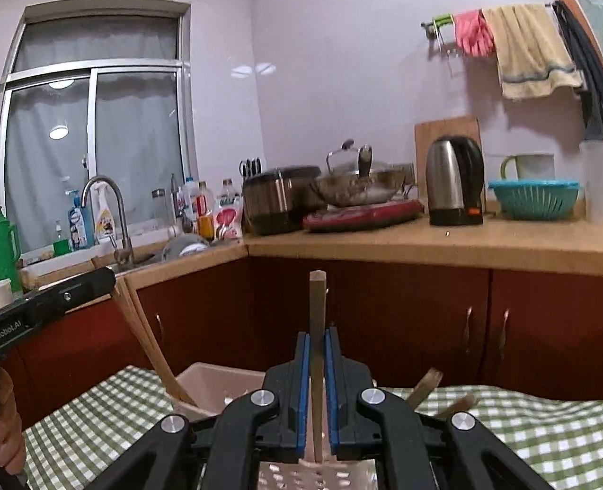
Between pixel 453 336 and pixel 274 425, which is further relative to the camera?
pixel 453 336

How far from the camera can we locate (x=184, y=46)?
4.388ft

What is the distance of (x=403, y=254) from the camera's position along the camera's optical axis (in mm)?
531

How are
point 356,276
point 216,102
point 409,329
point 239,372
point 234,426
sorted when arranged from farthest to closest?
point 216,102, point 356,276, point 409,329, point 239,372, point 234,426

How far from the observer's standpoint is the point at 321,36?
1.192 m

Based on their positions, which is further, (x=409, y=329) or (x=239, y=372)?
(x=409, y=329)

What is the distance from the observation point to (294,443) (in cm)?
6.3

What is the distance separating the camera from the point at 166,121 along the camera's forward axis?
56.90 inches

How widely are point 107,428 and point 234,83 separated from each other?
5.693 feet

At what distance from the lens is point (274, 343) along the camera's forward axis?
0.942 metres

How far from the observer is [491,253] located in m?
0.402

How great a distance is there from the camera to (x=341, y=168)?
2.673 ft

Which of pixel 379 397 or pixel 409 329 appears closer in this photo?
pixel 379 397

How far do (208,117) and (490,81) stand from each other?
52.97 inches

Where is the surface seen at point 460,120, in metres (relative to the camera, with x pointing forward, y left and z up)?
(0.841, -0.546, 0.449)

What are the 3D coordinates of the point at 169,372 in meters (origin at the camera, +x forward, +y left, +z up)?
(0.232, 0.125, -0.115)

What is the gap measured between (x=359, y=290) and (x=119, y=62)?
5.392 feet

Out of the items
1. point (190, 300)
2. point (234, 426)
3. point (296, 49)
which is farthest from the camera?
point (296, 49)

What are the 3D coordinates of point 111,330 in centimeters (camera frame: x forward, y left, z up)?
(62.1, 50.4, -21.0)

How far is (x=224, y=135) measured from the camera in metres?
1.493

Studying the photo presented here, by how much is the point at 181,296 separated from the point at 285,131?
108.8cm

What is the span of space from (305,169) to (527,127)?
0.817m

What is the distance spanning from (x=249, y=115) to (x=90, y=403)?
161.0 cm
